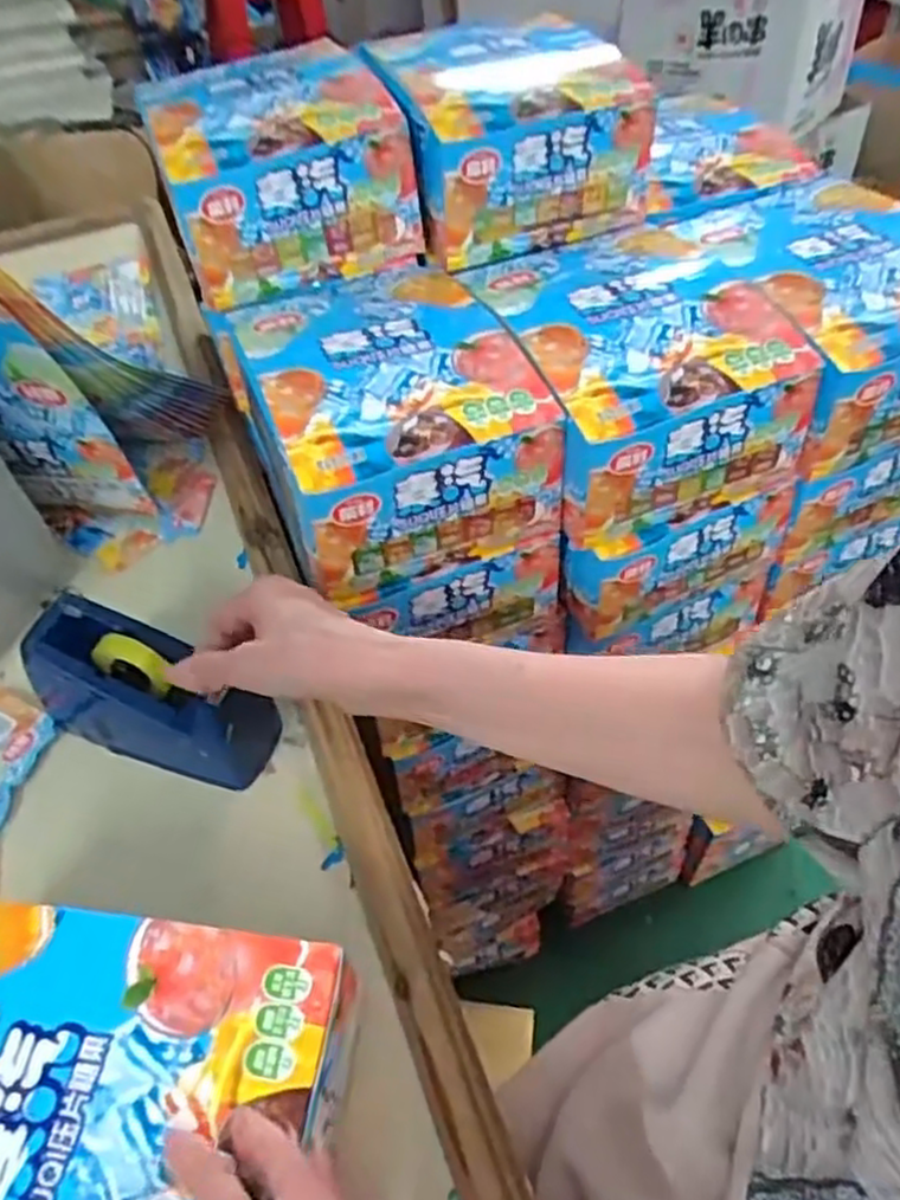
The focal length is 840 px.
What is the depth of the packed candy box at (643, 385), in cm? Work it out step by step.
Edges: (563, 460), (821, 368)
True span ≈ 18.3 cm
Span in pixels = √((821 − 563)² + (460 − 368)²) = 274 px
Distance = focal length × true span / span in pixels = 840 × 18.3 / 274 = 56.1 cm
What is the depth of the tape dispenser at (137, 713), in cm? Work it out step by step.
Edges: (23, 641), (275, 752)
True span ≈ 15.9 cm
Span in pixels = √((275 − 23)² + (752 − 641)²) = 275 px
Distance = focal length × true span / span in pixels = 840 × 15.9 / 275 = 48.6 cm
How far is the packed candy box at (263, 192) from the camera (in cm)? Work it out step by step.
Edges: (167, 196), (408, 131)
True span ≈ 17.7 cm
Span in pixels = √((408 − 167)² + (196 − 131)²) = 250 px
Distance = focal length × true span / span in pixels = 840 × 17.7 / 250 = 59.5 cm
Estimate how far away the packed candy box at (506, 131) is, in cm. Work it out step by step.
Edges: (414, 157), (654, 94)
True span ≈ 17.9 cm
Span in pixels = √((654 − 414)² + (157 − 94)²) = 248 px
Distance = focal length × true span / span in pixels = 840 × 17.9 / 248 = 60.6 cm
